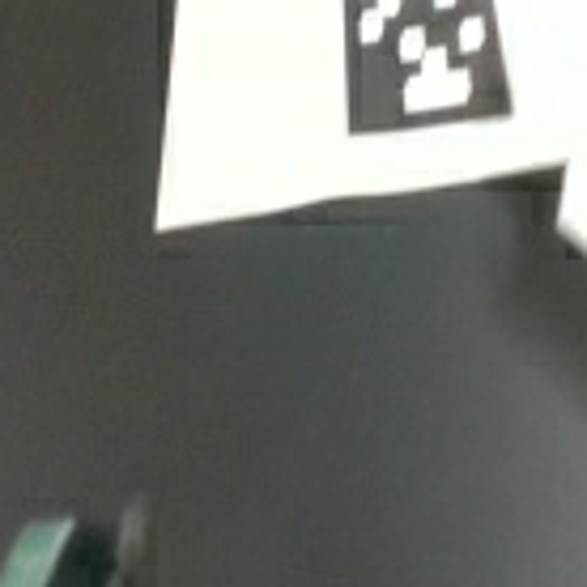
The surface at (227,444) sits 6.3 inches from the camera.
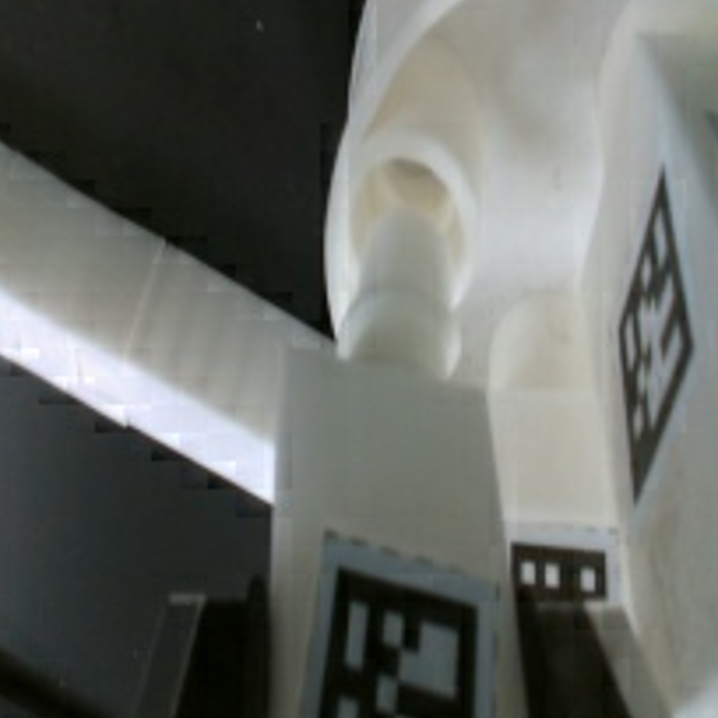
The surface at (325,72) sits 5.8 inches from the camera.
